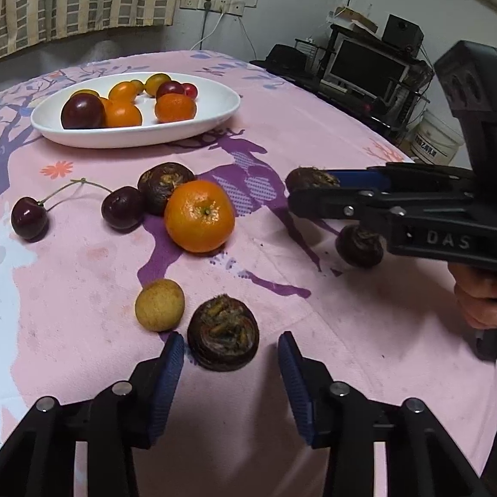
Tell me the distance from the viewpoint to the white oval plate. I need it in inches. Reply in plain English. In this image, the depth of the white oval plate is roughly 11.4 inches.
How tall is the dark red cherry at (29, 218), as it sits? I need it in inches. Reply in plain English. In this pose, the height of the dark red cherry at (29, 218) is 0.9 inches.
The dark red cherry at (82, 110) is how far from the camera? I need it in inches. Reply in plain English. The picture puts the dark red cherry at (82, 110) at a depth of 6.3 inches.
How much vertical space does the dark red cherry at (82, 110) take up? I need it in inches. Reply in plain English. As it sits, the dark red cherry at (82, 110) is 2.3 inches tall.
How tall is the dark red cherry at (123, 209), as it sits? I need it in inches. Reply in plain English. In this pose, the height of the dark red cherry at (123, 209) is 0.8 inches.
